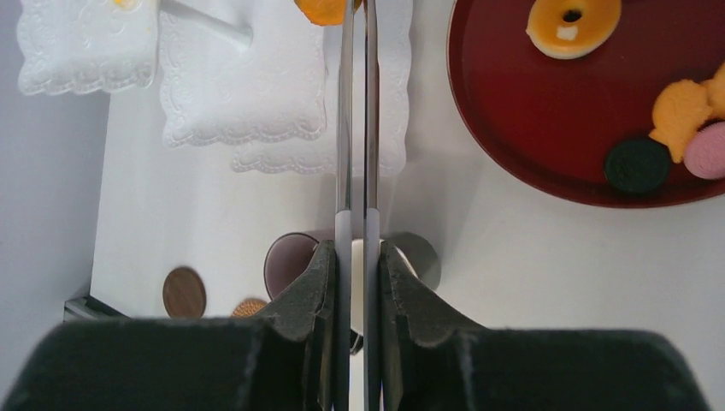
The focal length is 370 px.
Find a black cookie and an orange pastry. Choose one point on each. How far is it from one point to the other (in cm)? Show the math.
Black cookie: at (637, 164), depth: about 30.7 cm
Orange pastry: at (681, 107), depth: about 28.8 cm
Gap across the image: about 4.8 cm
Depth gap = 30.7 - 28.8 = 1.9 cm
Straight-line distance = sqrt(gap across the image^2 + depth gap^2) = sqrt(4.8^2 + 1.9^2) = 5.2 cm
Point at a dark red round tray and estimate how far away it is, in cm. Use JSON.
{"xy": [556, 111], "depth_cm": 34.2}
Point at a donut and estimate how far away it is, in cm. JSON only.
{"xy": [573, 21], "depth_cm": 31.0}
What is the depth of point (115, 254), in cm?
63.7
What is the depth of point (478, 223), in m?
0.377
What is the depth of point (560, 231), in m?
0.345
